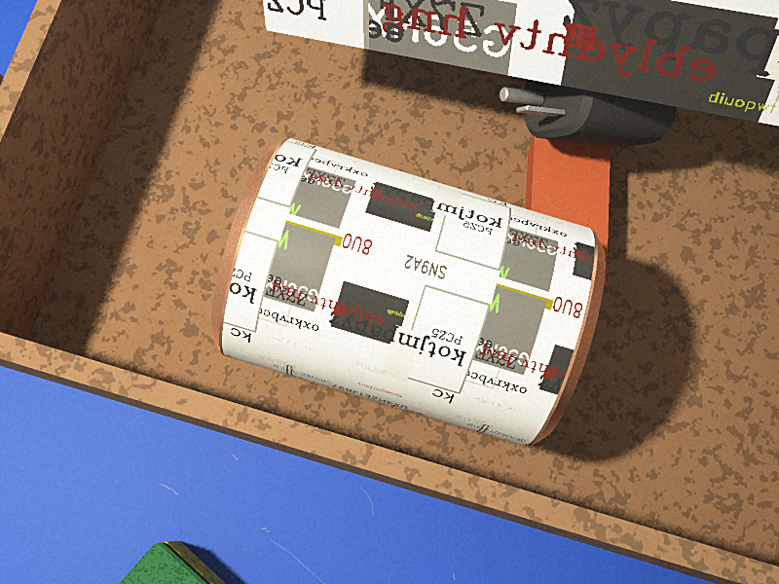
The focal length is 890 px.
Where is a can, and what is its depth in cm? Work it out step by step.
Location: (408, 292)
Opposite edges: (228, 238), (589, 347)
Size in pixels = sqrt((589 - 228)**2 + (347 - 238)**2) = 377 px
Actual size ~ 10.9 cm
Distance from the camera = focal length * actual size / size in pixels = 890 * 10.9 / 377 = 25.7 cm
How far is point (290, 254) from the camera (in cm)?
25.6
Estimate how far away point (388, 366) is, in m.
0.264
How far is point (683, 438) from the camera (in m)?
0.329
